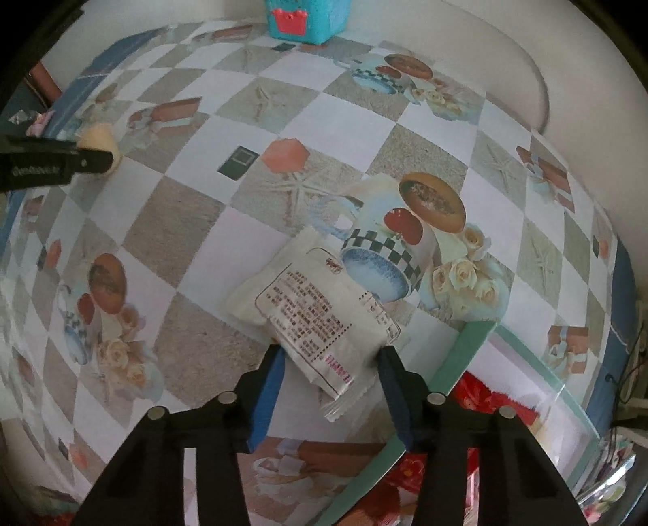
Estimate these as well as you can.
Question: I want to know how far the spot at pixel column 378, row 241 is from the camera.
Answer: 14.3 centimetres

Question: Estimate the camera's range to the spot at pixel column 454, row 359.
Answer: 12.4 centimetres

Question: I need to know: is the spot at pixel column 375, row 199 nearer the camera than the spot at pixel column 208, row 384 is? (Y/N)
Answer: N

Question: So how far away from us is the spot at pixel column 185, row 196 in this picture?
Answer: 13.9 centimetres

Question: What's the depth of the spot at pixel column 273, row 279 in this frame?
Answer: 12.9 centimetres

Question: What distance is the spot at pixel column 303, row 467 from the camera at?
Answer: 12.3 centimetres

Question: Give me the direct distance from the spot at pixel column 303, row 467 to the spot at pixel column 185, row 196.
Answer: 19.0 centimetres

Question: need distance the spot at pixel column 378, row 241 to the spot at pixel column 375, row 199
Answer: 2.8 centimetres

